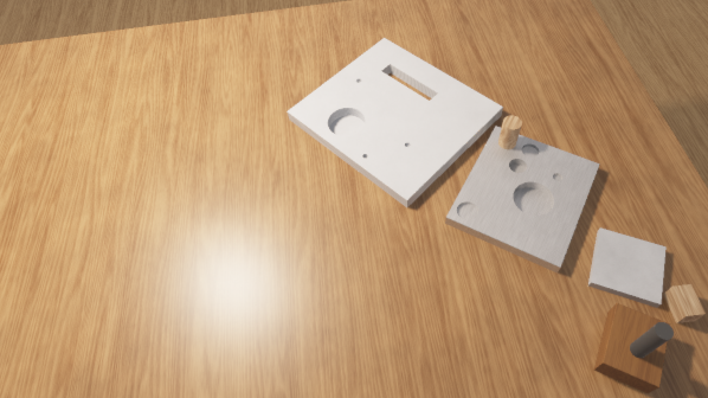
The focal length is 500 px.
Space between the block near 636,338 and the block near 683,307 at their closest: 2.2 centimetres
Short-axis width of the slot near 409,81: 1.9 centimetres
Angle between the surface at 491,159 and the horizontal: 0°
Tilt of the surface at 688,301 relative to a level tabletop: 0°
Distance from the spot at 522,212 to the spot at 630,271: 12.3 centimetres
